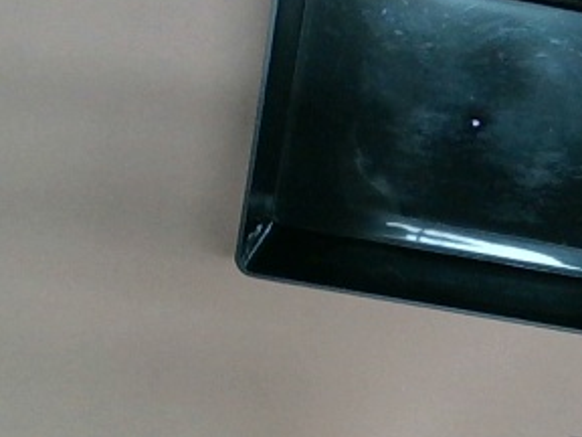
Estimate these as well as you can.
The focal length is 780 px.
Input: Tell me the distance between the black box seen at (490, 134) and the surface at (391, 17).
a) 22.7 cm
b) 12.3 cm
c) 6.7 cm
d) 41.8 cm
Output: b
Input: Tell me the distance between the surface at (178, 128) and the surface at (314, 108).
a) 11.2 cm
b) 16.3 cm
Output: a
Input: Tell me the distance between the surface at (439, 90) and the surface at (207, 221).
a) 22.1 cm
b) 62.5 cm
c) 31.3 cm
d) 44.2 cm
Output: a
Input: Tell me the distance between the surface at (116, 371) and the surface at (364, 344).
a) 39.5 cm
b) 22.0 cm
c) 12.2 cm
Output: b
